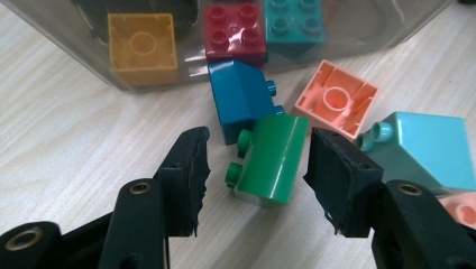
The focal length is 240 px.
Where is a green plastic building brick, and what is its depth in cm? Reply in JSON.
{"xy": [269, 163], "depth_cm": 9.0}
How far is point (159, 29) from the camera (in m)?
0.10
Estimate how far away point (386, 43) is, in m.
0.14
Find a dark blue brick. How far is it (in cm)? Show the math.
Position in the image: (241, 98)
Edges: (235, 59), (253, 125)
Apparent size = sqrt((253 - 235)^2 + (125 - 59)^2) = 68 px
Real size: about 3.4 cm
Depth = focal length * real size / apparent size = 240 * 3.4 / 68 = 12.0 cm
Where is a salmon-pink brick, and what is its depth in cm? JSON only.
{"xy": [338, 98], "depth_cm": 12.4}
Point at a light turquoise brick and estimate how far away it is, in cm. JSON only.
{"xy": [427, 149], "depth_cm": 10.2}
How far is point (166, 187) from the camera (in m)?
0.07
